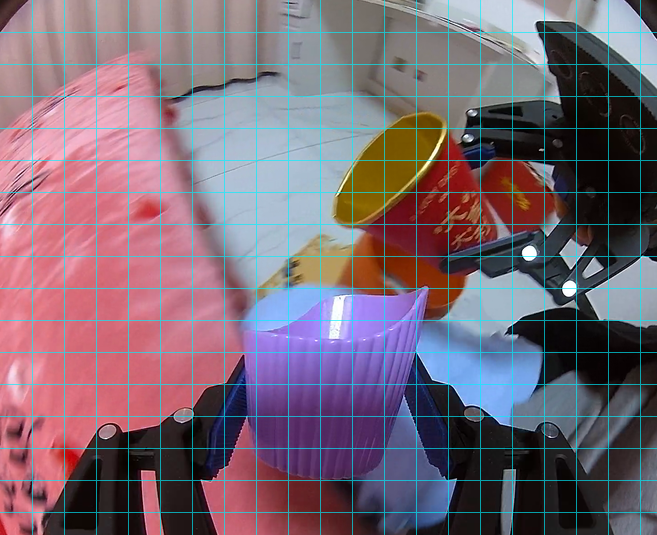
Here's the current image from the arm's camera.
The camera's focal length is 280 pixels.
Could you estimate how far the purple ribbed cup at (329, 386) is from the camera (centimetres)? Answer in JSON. {"result_cm": 7.3}
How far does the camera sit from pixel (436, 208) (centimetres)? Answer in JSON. {"result_cm": 11.6}
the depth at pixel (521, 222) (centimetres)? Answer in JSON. {"result_cm": 106.1}
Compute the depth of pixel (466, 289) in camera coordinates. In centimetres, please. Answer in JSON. {"result_cm": 92.2}
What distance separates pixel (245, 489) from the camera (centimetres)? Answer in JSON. {"result_cm": 15.4}
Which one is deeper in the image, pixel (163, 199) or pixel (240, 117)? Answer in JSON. {"result": "pixel (240, 117)"}
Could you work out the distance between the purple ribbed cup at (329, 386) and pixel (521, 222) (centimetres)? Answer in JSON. {"result_cm": 135.5}
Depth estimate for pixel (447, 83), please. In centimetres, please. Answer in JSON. {"result_cm": 120.6}
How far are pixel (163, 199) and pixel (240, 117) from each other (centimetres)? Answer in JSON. {"result_cm": 124.4}
